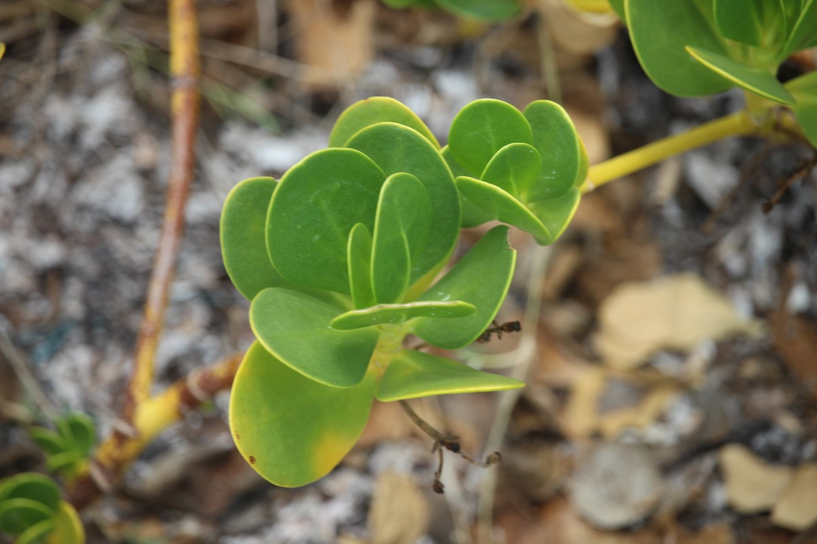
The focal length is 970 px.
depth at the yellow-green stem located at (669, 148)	17.0 inches.
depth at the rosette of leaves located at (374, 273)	14.3 inches.
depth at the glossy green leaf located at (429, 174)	14.8 inches.
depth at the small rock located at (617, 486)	24.3 inches.
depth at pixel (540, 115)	15.0 inches.
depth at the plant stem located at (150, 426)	18.9 inches.
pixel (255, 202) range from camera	15.0 inches.
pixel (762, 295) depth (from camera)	26.3 inches.
